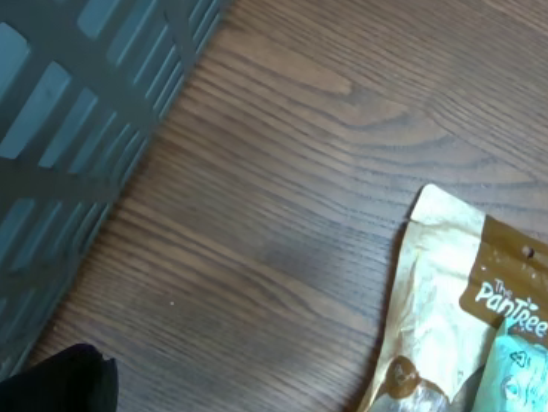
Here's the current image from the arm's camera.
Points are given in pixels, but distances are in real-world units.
[request] From the spot at [385, 345], how far is the spot at [119, 125]?
[reply] about 17.9cm
[request] Depth reading at the spot at [385, 345]?
[reply] about 26.8cm
[request] Which is the closer of the two, the spot at [119, 165] or the spot at [189, 232]?
[reply] the spot at [119, 165]
[request] is the spot at [324, 200] behind the spot at [119, 125] depth-wise
Reply YES or NO.
[reply] YES
